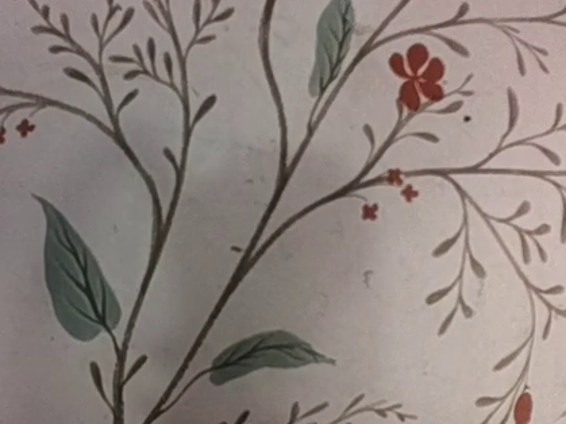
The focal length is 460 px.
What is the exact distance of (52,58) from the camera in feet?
0.284

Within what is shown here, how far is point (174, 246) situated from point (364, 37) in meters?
0.062

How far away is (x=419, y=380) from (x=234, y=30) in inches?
3.53

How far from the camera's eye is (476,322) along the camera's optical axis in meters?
0.105

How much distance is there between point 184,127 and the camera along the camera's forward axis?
0.302ft

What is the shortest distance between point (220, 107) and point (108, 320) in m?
0.050

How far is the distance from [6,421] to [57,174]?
0.059 meters

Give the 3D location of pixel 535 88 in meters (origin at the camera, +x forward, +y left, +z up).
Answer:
(0.108, -0.067, 0.033)

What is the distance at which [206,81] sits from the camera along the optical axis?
0.093 m

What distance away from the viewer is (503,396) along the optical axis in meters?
0.107

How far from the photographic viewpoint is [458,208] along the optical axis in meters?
0.103

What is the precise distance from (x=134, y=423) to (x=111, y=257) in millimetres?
37

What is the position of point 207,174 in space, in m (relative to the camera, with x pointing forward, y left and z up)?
(0.093, 0.015, 0.008)

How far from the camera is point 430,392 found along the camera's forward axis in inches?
4.04

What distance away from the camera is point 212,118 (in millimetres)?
93

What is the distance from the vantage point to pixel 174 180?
0.301 feet

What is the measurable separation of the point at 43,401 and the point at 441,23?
12.8 centimetres

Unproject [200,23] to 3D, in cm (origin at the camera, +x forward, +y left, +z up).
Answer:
(9.2, 1.7, 4.1)
